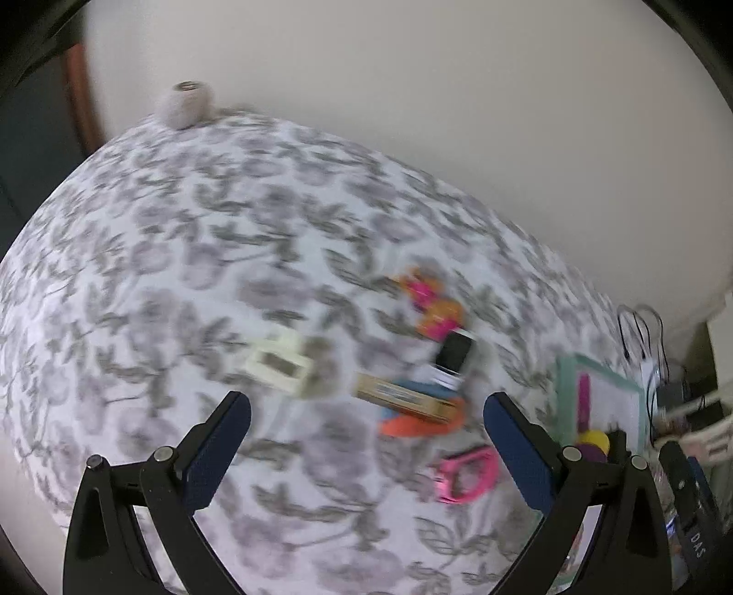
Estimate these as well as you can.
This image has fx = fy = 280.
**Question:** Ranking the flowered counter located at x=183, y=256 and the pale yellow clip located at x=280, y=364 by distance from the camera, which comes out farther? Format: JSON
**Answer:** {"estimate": "flowered counter"}

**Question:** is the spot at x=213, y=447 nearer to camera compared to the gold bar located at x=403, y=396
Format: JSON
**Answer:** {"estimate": true}

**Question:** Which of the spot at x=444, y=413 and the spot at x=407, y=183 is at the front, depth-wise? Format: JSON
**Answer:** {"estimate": "spot at x=444, y=413"}

